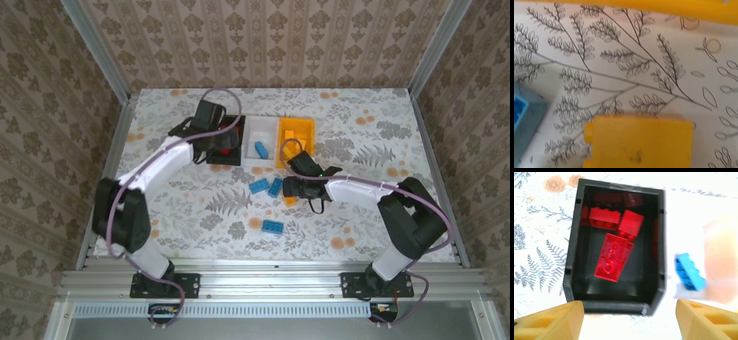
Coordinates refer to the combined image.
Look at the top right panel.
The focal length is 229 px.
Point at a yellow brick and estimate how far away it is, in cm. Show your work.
Pixel: (637, 157)
Opposite edges: (591, 155), (690, 162)
Size in pixels = √((690 - 591)² + (162 - 155)²) = 99 px
Actual size ≈ 3.8 cm
Distance = focal length · actual size / size in pixels = 229 · 3.8 / 99 = 8.8 cm
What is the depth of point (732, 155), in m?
0.112
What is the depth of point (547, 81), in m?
0.126
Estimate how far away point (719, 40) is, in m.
0.113
